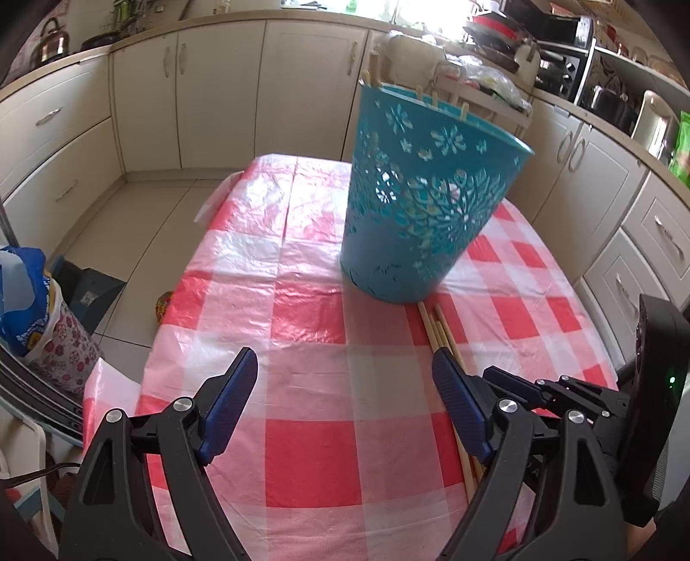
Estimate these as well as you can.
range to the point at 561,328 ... 9.7 inches
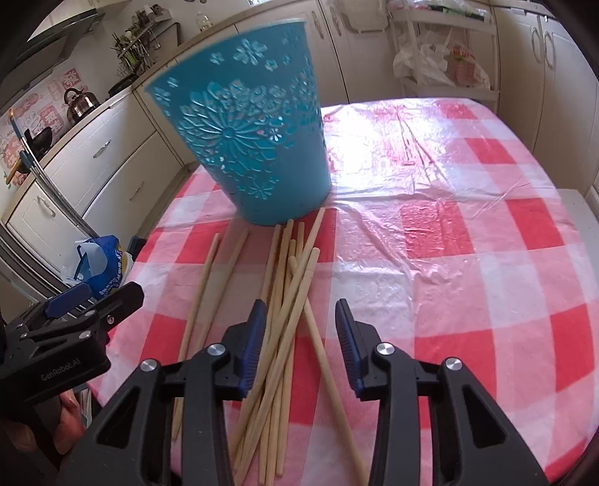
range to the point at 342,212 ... 7.8 inches
